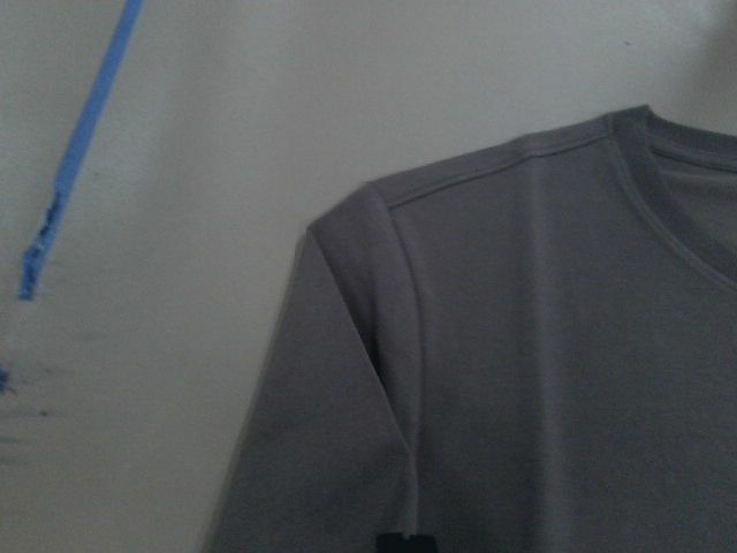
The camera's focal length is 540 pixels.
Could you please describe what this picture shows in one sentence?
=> A dark grey shirt lies on a pale, flat surface, with a strip of blue tape to its left.
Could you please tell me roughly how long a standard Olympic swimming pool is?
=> 50 metres
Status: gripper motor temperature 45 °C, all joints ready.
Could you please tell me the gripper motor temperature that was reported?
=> The reported gripper motor temperature is 45 °C.
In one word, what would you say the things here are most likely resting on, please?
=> Table
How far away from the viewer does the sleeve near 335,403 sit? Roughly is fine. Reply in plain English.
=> Close to 0.22 m.
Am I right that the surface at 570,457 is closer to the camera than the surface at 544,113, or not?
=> yep
